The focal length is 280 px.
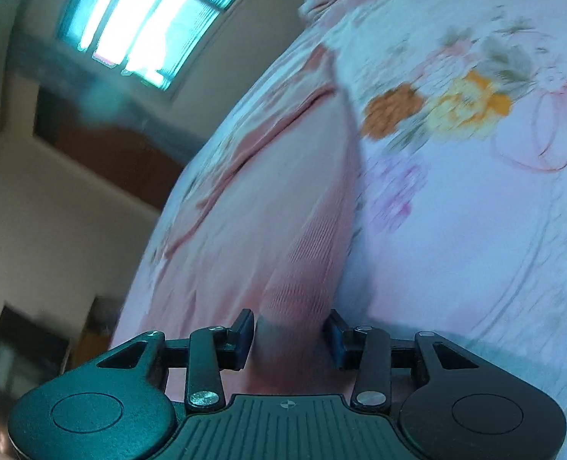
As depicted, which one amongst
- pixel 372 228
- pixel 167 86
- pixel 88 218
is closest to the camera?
pixel 372 228

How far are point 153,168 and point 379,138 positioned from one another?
2.49 meters

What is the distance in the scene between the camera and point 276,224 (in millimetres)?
217

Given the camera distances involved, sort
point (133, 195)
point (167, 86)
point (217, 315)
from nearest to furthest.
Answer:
point (217, 315) → point (167, 86) → point (133, 195)

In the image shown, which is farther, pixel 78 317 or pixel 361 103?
pixel 78 317

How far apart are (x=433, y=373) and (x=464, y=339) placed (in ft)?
0.15

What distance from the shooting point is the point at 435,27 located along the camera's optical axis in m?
0.21

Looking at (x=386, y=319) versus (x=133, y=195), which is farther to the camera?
(x=133, y=195)

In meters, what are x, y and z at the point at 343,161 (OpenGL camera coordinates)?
(0.045, 0.052, -0.208)

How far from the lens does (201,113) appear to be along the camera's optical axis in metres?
1.92

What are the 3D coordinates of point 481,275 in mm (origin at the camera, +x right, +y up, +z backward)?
(84, -18, -98)

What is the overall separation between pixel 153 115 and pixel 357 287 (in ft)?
7.15

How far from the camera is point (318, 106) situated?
30.2 cm

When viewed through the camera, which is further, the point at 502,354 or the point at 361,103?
the point at 361,103

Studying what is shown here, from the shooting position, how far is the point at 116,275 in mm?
2114

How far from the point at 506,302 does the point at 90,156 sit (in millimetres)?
2948

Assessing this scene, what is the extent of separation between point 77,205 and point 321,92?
8.528 feet

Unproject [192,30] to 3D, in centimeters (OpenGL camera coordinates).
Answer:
(-62.4, 138.9, -152.5)

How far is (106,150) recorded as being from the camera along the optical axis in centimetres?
215.8

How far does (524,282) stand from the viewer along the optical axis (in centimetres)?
8.1

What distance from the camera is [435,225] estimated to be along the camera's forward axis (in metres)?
0.13

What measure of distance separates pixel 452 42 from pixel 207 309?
0.33 m

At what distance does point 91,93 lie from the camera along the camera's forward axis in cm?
159.8
